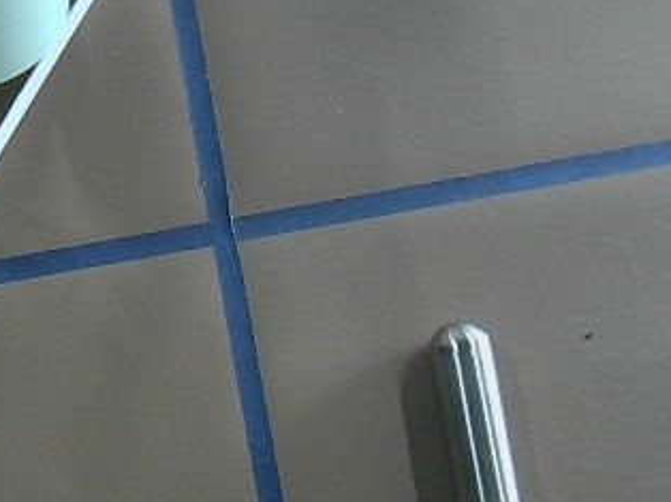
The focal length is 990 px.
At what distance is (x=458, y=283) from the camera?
0.41m

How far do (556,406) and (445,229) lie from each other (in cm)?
8.3

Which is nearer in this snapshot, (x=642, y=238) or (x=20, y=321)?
(x=20, y=321)

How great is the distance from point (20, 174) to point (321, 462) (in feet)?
0.55

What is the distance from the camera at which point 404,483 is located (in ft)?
1.30

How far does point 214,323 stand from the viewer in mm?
395

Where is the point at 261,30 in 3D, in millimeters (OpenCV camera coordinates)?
(-30, -89, 410)

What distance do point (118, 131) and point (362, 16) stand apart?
0.11 m

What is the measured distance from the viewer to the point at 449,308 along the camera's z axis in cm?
40.6

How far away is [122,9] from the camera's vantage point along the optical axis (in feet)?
1.33

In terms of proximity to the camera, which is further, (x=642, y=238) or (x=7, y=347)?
(x=642, y=238)

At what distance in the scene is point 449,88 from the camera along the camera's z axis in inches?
16.40

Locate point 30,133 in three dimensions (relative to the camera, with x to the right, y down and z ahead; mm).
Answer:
(-122, -48, 395)

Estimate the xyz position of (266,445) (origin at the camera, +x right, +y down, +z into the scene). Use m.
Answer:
(-0.027, 0.077, 0.391)

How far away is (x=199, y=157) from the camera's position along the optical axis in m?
0.40

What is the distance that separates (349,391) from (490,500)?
6.8 centimetres

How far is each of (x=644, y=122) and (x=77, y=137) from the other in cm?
22.8

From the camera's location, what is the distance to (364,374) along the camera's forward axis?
0.40 m

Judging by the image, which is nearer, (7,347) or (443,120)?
(7,347)

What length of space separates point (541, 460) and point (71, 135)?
0.23 metres

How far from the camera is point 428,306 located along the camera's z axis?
405 mm
